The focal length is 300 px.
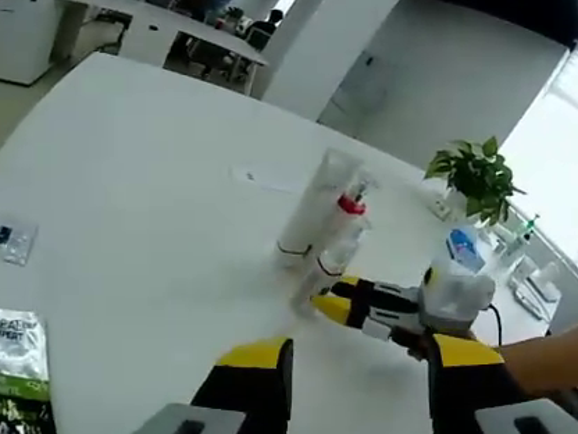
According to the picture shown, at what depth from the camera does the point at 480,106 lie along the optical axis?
213.8 cm

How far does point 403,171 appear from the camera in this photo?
1343 millimetres

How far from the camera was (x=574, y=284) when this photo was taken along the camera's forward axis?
1378 millimetres

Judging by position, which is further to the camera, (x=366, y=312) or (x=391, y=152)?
(x=391, y=152)

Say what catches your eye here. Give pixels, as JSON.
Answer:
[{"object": "green packet", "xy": [10, 397]}]

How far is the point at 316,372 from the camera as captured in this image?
0.295 metres

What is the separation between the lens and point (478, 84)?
214.6cm

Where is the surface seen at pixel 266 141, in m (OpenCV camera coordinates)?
(-0.066, -0.200, 0.772)

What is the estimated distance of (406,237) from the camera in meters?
0.711

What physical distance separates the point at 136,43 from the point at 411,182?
2.029m

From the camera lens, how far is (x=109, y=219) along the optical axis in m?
0.324

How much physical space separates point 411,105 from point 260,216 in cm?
286.6

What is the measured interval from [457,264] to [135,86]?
79.9 cm

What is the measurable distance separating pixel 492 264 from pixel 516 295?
16.8 cm

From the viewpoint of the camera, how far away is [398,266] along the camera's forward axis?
1.860 feet

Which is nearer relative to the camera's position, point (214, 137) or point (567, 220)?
point (214, 137)

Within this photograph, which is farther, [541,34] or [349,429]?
[541,34]

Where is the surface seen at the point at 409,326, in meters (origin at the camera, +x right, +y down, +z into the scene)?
(0.125, 0.121, 0.284)
